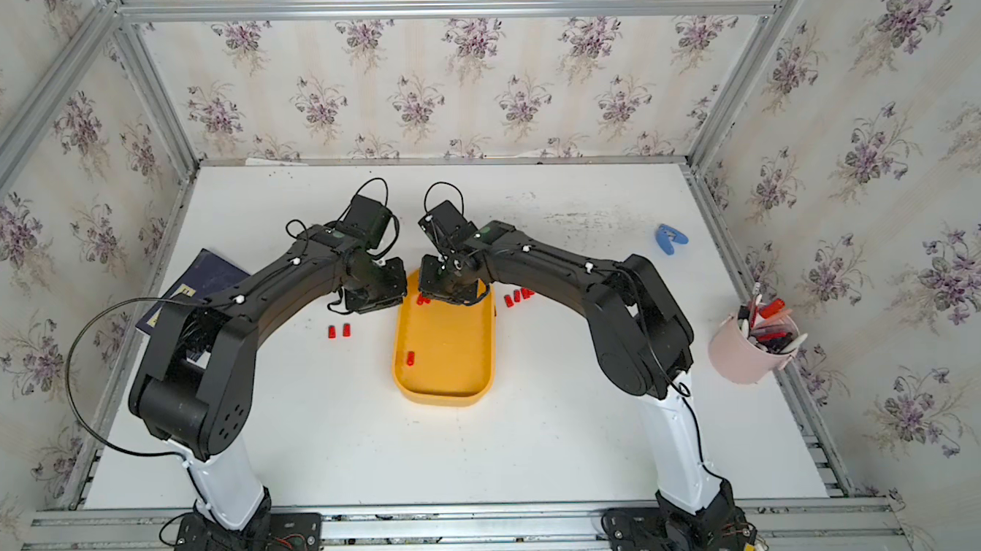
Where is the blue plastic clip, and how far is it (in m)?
(665, 236), 1.084 m
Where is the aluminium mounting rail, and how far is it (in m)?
(811, 538), 0.766 m
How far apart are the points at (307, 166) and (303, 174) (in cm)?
2.8
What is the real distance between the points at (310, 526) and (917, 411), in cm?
87.1
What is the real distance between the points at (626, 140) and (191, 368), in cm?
104.8
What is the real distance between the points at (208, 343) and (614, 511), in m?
0.620
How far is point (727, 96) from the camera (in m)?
1.120
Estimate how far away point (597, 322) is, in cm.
56.1
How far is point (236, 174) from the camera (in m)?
1.227
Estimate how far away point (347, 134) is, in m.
1.213
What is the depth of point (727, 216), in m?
1.188
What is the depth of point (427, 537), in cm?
76.5
